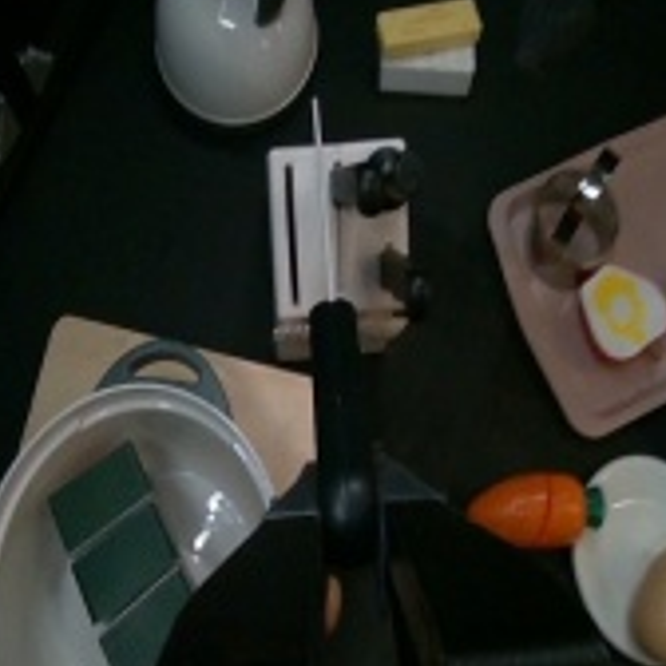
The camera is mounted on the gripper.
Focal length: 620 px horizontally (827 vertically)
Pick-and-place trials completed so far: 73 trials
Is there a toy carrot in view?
Yes, an orange toy carrot with a green end is on the right side of the scene.

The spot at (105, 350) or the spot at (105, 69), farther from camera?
spot at (105, 69)

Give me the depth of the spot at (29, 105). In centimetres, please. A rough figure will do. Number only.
44

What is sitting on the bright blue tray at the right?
The tray at the right is pink rather than blue, and it holds a shiny metal-looking round object and a white and yellow egg-like piece.

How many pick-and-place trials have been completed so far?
So far, 73 trials have been completed.

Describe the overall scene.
A gripper holds a black-handled knife above a dark table, near a pale knife-block-like holder. Around it are a white pot with dark green pieces on a wooden board, a pink tray with a few items, a toy carrot by a white dish, and a yellow block stacked on a white one. A rounded white vessel sits at the top.

